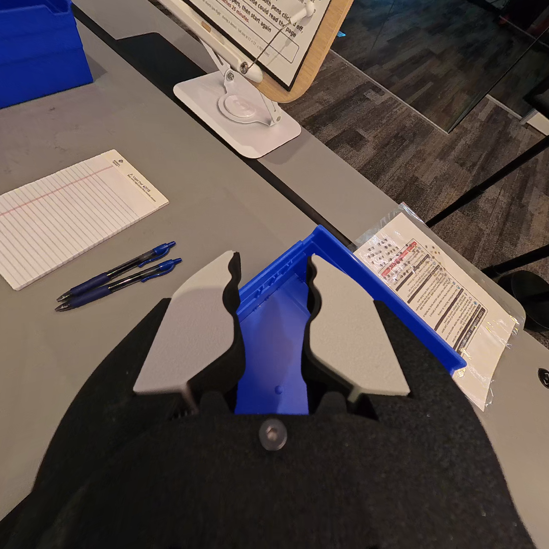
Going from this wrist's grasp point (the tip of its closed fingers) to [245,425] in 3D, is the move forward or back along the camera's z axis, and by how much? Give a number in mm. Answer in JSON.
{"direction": "back", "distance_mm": 93}

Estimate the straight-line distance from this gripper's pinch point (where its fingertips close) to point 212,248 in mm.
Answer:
214

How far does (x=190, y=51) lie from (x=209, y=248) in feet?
1.61

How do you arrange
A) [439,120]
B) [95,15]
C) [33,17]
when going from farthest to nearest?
1. [439,120]
2. [95,15]
3. [33,17]

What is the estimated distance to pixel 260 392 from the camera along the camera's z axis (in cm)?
27.4

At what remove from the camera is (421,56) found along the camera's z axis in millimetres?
2671

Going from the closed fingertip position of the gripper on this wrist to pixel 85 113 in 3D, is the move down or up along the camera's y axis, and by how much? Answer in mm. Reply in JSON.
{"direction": "up", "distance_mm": 254}

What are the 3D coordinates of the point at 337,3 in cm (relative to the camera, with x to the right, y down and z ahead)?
(6.3, -27.0, 23.0)

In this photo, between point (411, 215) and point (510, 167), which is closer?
point (411, 215)

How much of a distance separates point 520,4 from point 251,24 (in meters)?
6.40

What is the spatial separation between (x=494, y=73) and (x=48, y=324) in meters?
4.86

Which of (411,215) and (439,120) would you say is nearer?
(411,215)

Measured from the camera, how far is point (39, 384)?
0.23 metres

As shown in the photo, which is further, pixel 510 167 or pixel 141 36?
pixel 510 167

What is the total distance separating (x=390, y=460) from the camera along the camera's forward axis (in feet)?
0.15

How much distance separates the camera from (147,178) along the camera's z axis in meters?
0.36

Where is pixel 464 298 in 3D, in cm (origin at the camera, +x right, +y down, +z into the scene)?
(33.5, 4.2, 40.7)

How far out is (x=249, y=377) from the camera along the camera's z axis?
0.28m

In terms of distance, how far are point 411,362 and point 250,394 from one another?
24.3 cm

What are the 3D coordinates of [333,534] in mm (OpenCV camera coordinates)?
(10, 42, 37)

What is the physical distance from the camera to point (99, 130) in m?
0.37

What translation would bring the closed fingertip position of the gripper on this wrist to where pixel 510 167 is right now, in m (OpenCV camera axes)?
(0.701, -0.306, 0.540)

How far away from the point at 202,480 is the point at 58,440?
3.5cm

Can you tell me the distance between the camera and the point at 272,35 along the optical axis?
26.9cm

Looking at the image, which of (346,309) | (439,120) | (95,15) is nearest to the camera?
(346,309)

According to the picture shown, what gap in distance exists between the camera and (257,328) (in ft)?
1.00

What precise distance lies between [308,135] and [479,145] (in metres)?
2.62
